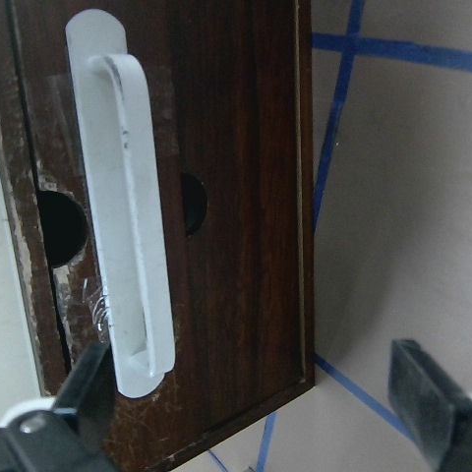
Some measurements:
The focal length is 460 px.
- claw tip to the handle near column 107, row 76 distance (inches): 5.4
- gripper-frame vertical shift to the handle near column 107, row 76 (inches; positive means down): -3.9
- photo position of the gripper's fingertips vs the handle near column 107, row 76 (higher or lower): lower
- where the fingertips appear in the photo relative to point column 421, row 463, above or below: above
